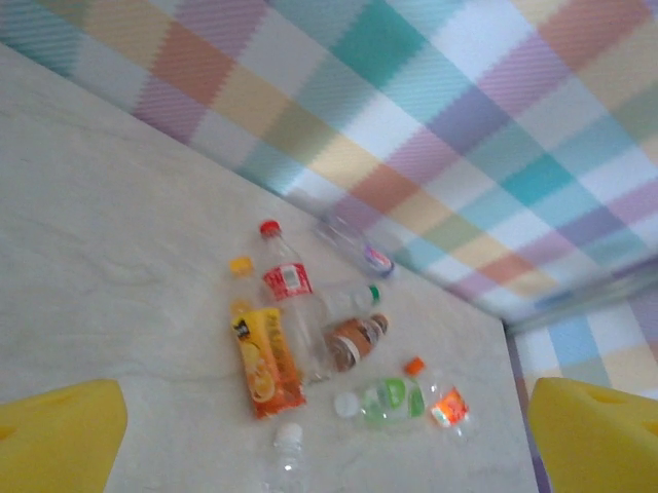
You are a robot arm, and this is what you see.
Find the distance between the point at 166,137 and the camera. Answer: 24.2 inches
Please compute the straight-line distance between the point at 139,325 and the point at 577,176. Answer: 26.6 inches
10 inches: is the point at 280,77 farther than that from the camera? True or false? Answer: True
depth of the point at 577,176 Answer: 25.3 inches
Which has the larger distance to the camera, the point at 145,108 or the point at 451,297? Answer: The point at 451,297
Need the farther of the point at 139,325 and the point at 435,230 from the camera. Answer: The point at 435,230
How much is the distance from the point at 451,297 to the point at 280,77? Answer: 23.6 inches
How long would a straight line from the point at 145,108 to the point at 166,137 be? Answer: 1.9 inches
